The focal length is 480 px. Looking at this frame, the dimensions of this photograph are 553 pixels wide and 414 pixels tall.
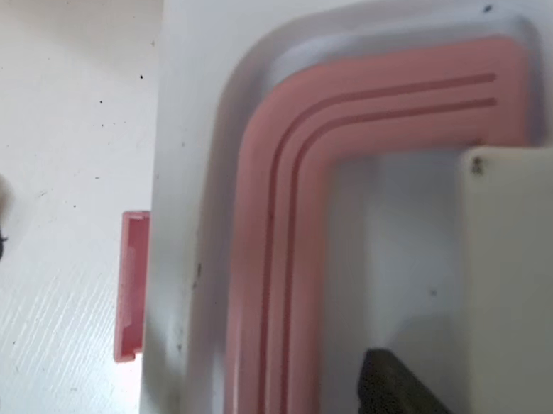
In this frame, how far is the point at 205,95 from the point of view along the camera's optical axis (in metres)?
0.109

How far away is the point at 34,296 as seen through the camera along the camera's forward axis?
0.263 metres

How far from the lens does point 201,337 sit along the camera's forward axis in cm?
11.3

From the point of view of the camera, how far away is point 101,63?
24.8 cm

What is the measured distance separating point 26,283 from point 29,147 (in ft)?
0.242

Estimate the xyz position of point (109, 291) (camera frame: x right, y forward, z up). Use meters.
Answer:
(-0.089, 0.252, -0.042)

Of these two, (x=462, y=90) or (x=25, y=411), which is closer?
(x=462, y=90)

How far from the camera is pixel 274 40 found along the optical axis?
10.5 centimetres

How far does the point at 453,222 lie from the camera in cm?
10.4

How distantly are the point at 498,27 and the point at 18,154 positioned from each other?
25.6 cm

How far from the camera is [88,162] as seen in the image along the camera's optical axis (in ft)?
0.827

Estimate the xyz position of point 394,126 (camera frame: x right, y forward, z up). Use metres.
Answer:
(0.023, 0.101, 0.016)

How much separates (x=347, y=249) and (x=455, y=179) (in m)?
0.025

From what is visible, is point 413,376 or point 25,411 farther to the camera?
point 25,411

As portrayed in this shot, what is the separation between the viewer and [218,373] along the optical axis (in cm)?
11.5

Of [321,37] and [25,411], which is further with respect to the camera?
[25,411]

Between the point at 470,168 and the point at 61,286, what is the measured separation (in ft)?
0.747

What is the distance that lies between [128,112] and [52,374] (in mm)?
141

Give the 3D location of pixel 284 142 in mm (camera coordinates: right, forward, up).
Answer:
(1, 105, 13)

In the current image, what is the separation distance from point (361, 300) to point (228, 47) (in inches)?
2.28

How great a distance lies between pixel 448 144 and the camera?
10.0 centimetres
